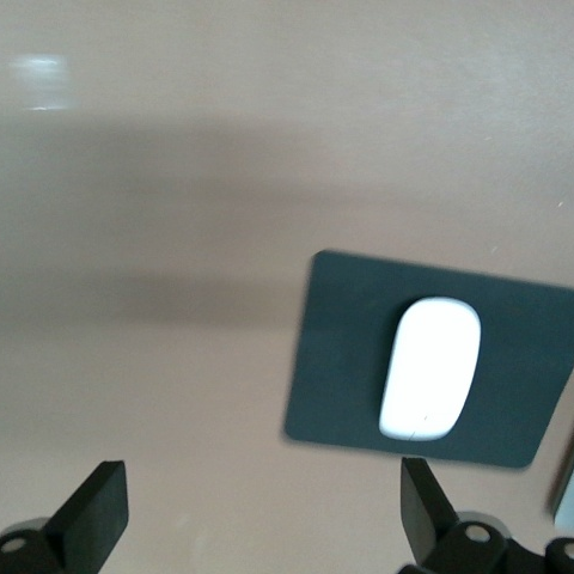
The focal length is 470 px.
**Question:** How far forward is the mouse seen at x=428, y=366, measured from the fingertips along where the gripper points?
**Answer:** 0.159 meters.

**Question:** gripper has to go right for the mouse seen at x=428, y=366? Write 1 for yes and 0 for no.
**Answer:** 1

